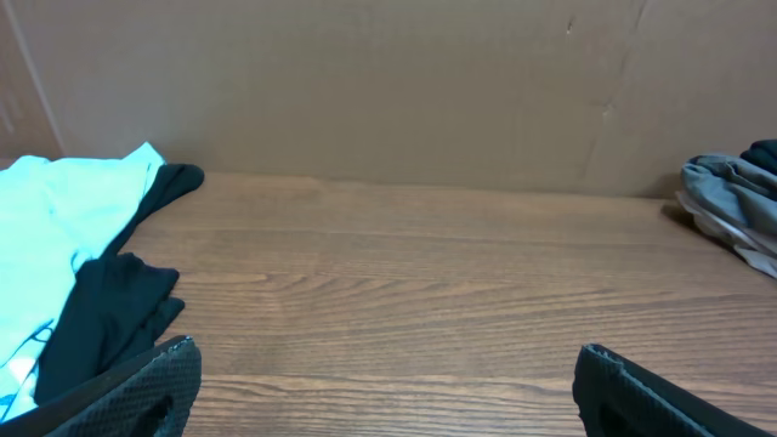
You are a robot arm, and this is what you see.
What's the range from the camera to the black garment at (109,316)?
A: 29.4 cm
B: 53.1 cm
C: 95.6 cm
D: 16.3 cm
Answer:
A
Given the gripper's current pointing direction, how far ahead of the fingertips is the light-blue garment at (61,231)?
A: 46.1 cm
B: 13.8 cm
C: 25.2 cm
Answer:
C
how far sideways is the black garment at (109,316) from the tool tip
A: right 21.0 cm
B: left 21.0 cm
Answer:
B
I need to center on the light-blue garment at (61,231). Shift left or right?
A: left
B: right
Answer:
A
